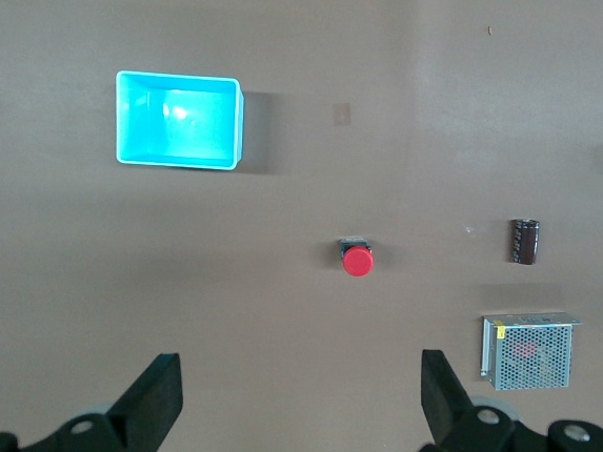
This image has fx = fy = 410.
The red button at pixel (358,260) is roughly 3.9 cm across.
